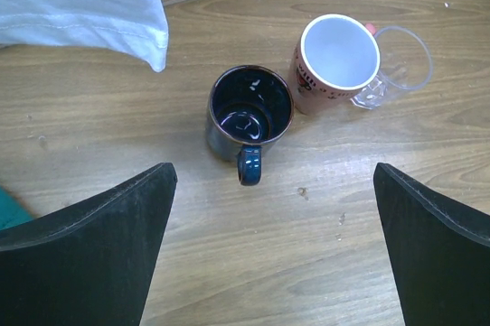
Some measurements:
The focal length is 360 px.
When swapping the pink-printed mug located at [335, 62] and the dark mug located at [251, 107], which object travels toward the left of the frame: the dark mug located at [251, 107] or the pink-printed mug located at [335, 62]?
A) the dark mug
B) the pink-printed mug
B)
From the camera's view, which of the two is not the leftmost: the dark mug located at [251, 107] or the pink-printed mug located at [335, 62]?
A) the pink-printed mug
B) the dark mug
A)
